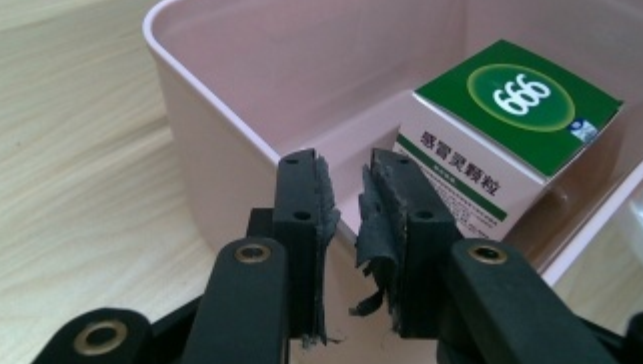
Distance of the surface at (15, 277) from the lens? (in cm) No need to be exact. Leave out the unit.

22

Give me the range from the camera to the surface at (25, 223). (in cm) No need to be exact. Leave out the unit.

24

What's the extra depth of the surface at (41, 57) beyond the surface at (53, 165)? (in cm) No need to be exact. Leave out the unit.

6

What distance is the surface at (501, 101) from the camera at? (in cm) No need to be exact. Leave out the unit.

22

How far is the surface at (549, 37) from me, looking through this camera? (in cm) No need to be exact. Leave out the unit.

25

Camera distance of the surface at (511, 19)? (in cm) No need to be exact. Leave out the unit.

26

